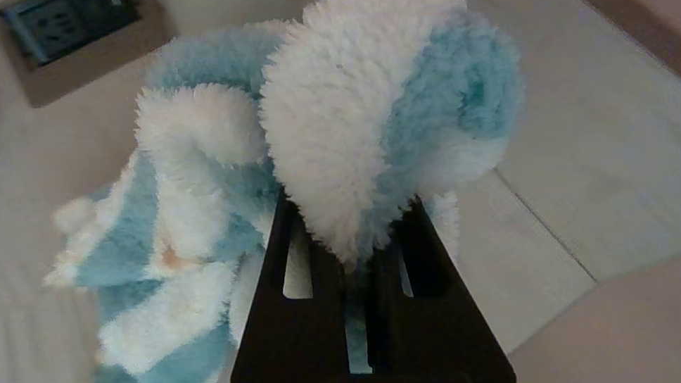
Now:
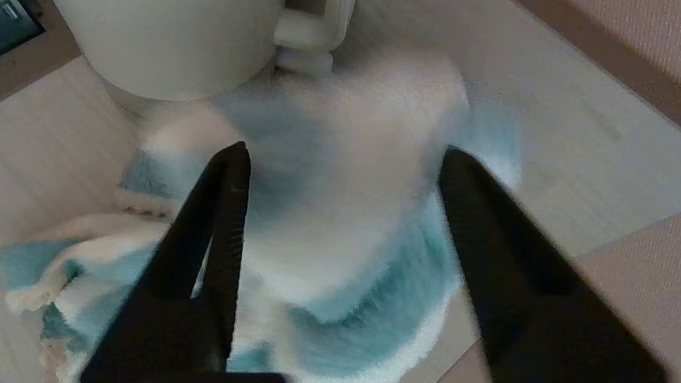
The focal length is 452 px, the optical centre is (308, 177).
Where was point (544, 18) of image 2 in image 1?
[623, 26]
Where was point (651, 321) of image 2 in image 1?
out of view
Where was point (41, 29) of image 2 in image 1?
[137, 17]
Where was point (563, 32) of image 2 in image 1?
[641, 40]
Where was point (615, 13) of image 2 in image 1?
out of view
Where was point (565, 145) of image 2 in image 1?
[634, 152]
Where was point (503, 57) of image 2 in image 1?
[577, 62]
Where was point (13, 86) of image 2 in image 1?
[110, 65]
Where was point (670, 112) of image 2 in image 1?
out of view
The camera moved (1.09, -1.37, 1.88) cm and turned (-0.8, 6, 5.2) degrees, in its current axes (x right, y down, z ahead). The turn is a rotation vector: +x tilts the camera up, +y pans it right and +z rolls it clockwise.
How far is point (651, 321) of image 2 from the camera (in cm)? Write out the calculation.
In image 1: out of view, so can't triangulate
Depth by eye ≈ 28.7 cm
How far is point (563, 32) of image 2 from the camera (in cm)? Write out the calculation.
In image 1: (641, 40)
Lens distortion: too large to triangulate
Depth by eye ≈ 19.1 cm
